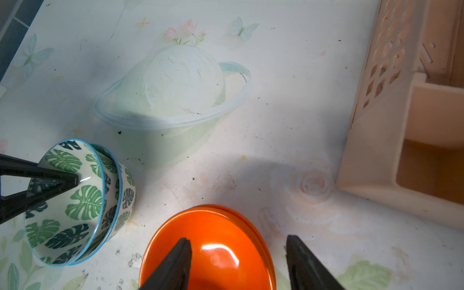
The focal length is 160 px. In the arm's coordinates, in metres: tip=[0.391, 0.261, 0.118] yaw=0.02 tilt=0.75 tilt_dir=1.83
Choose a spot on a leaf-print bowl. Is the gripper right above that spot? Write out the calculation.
Leaf-print bowl: pixel (61, 222)
Going straight down, the gripper lands at: (242, 229)
Error right in the image ~ -0.229 m
Error up in the image ~ -0.007 m (measured parallel to the ground, though from here the point appears above the landing spot)
Image right, in the arm's axes = (cos(yaw), sin(yaw)) = (cos(0.02), sin(0.02)) = (1.000, 0.020)
Image up, in the arm's axes = (-sin(yaw), cos(yaw)) = (-0.020, 1.000)
Move = error right * image right + error up * image up = -0.229 * (1.000, 0.020) + (-0.007) * (-0.020, 1.000) = (-0.229, -0.012) m
Goal = tip + move = (0.391, 0.261) + (-0.229, -0.012) = (0.162, 0.249) m
Distance to move = sqrt((-0.229)**2 + (-0.012)**2) = 0.229 m
Lined up (within 0.02 m)? 0.229 >= 0.02, so no
